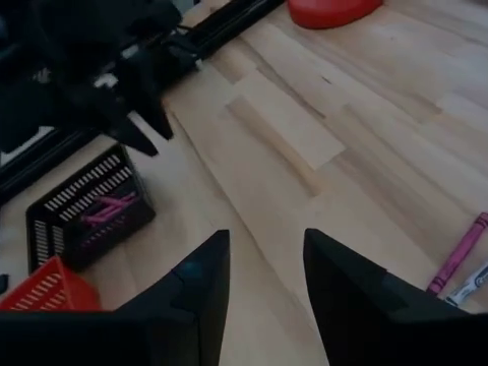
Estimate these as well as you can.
To lose sight of the orange basket at (54,291) as quickly as possible by panning, which way should the camera go, right or left?
(1) right
(2) left
(1) right

Of the gripper's left or right sides in the wrist camera view, which one lacks the magenta crayon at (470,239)?
(1) right
(2) left
(2) left

